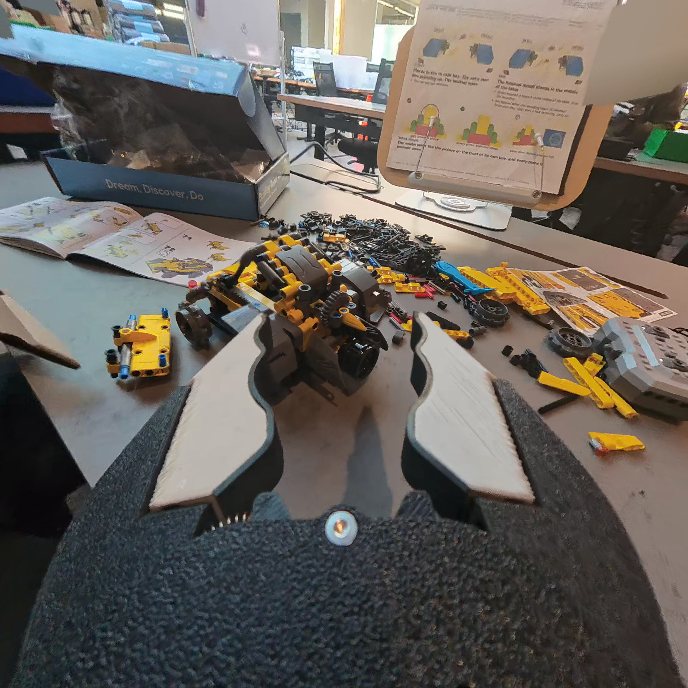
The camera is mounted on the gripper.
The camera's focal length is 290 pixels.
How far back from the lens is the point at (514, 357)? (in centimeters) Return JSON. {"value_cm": 26.9}
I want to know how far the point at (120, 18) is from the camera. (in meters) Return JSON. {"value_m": 2.948}
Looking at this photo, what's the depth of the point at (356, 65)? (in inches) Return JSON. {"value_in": 154.0}
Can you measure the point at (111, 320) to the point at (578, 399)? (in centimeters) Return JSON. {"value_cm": 42.4}
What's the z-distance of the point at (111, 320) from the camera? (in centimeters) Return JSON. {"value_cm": 26.9}
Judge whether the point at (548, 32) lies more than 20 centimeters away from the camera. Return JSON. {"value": true}
